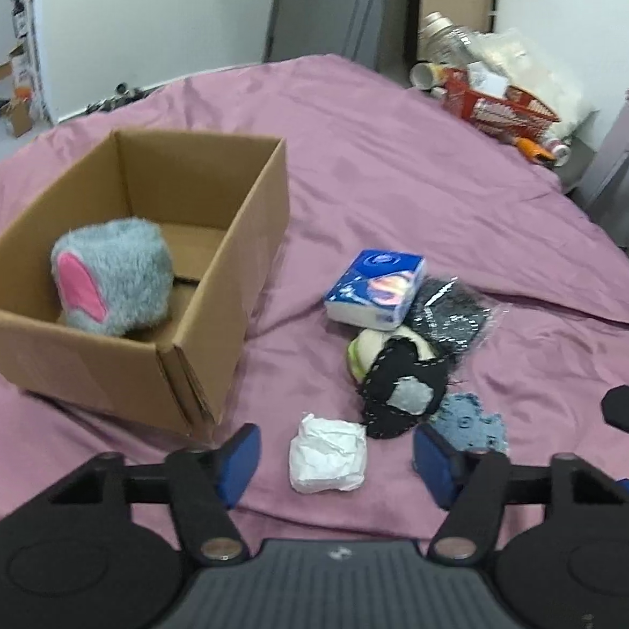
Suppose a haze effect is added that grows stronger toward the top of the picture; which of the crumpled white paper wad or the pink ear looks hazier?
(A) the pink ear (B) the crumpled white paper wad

A

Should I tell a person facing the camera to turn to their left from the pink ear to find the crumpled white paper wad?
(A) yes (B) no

A

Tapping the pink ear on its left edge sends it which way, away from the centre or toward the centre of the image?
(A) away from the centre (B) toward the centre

B

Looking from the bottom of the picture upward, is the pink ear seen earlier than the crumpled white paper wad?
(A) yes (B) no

B

